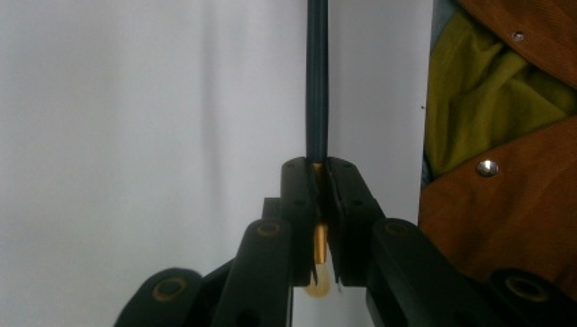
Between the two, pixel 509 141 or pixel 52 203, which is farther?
pixel 509 141

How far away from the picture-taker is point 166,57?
0.179 m

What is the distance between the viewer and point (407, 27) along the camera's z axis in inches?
7.50

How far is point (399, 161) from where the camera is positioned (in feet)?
0.619

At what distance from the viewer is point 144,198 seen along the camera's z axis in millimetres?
177

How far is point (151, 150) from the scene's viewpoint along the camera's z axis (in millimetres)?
177

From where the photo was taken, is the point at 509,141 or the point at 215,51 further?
the point at 509,141

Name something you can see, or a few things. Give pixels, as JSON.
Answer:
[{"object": "dark pencil", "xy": [316, 82]}]

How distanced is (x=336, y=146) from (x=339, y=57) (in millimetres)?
56

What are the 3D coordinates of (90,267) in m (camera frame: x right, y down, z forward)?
(-0.117, 0.062, 0.174)

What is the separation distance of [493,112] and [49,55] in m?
0.321

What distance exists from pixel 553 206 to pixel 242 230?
23.6 centimetres

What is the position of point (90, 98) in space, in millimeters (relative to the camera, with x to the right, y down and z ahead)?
(-118, -38, 175)

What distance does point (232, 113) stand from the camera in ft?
0.595

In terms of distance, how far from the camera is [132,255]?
0.576 feet

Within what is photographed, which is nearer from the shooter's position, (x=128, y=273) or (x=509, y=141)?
(x=128, y=273)

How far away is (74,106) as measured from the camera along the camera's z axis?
0.174 meters

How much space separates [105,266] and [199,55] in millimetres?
139
